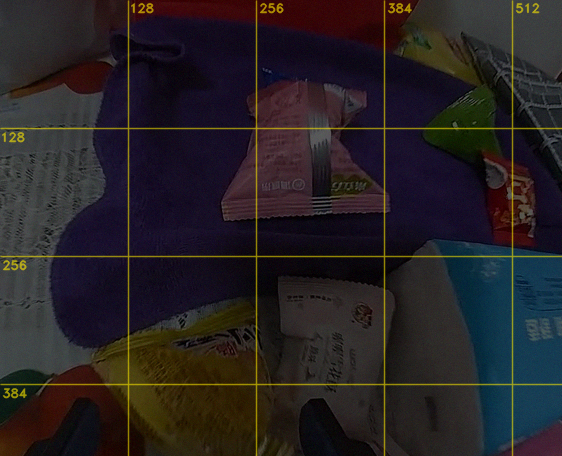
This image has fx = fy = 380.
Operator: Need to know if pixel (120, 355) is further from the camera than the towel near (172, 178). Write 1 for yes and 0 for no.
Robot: 0
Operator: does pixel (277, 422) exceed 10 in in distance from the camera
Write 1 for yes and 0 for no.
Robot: 0
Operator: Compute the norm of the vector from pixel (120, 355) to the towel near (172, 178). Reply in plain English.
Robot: The direct distance between pixel (120, 355) and the towel near (172, 178) works out to 3.2 in.
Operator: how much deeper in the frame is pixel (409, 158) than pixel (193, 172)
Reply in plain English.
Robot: Depth-wise, pixel (409, 158) exceeds pixel (193, 172) by 3.1 in.
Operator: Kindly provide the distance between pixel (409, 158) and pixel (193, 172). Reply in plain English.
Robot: Straight-line distance, pixel (409, 158) to pixel (193, 172): 6.4 in.
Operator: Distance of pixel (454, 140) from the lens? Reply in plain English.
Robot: Pixel (454, 140) appears at a camera distance of 10.9 in.
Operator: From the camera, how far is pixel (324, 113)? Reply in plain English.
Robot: Seen from the camera, pixel (324, 113) lies at a depth of 6.9 in.
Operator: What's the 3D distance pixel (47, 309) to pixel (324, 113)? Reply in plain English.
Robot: The 3D distance between pixel (47, 309) and pixel (324, 113) comes to 6.1 in.
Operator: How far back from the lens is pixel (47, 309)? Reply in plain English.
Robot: The distance between the lens and pixel (47, 309) is 5.4 in.
